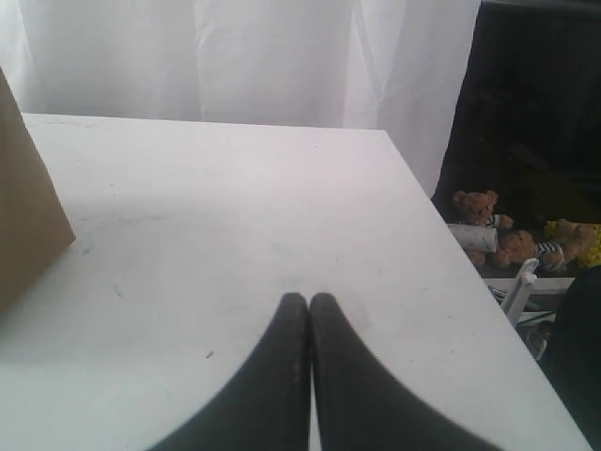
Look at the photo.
Query: Give me the depth of pixel <197, 398>. Answer in inches. No need to be exact. Just the number.
Result: 13
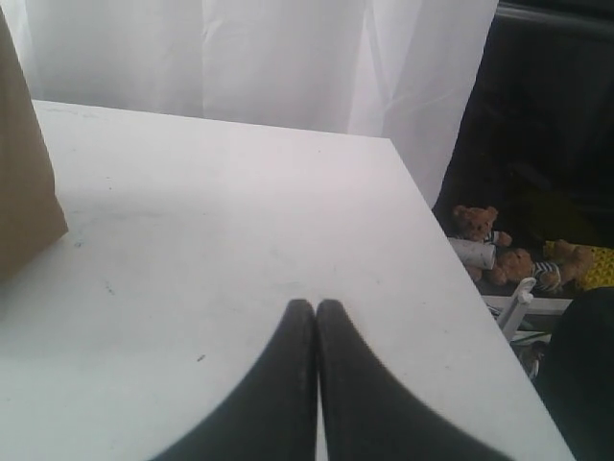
Query: Give me the depth of pixel <318, 185>. Answer in inches. No need to be exact. Just the number.
Result: 24
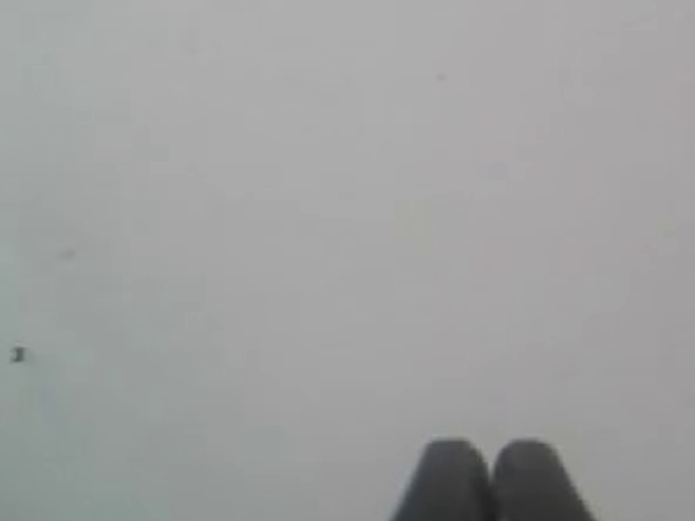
Query: Give me the depth of pixel <88, 482>. Answer in inches. No need to be exact. Just the number.
Result: 10
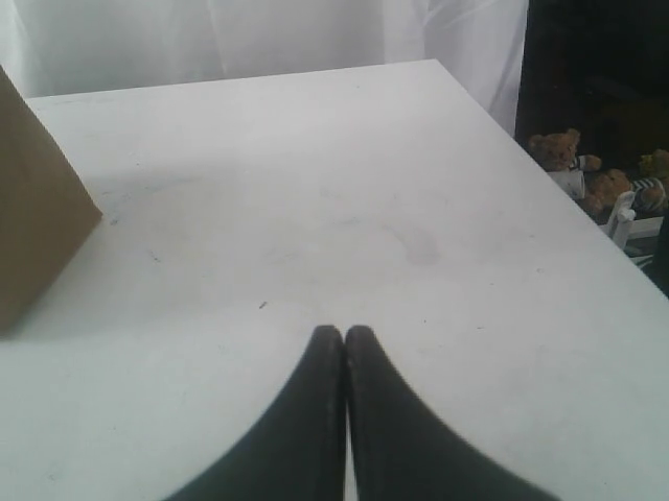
Query: Give me the depth of pixel <555, 312>. Answer in inches. No need to be exact. Just the number.
Result: 13
